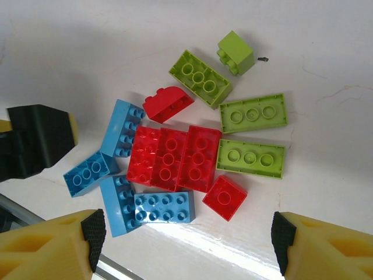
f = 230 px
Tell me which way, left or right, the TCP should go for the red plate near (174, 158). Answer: Left
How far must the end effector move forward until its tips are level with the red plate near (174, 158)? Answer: 13.7 cm
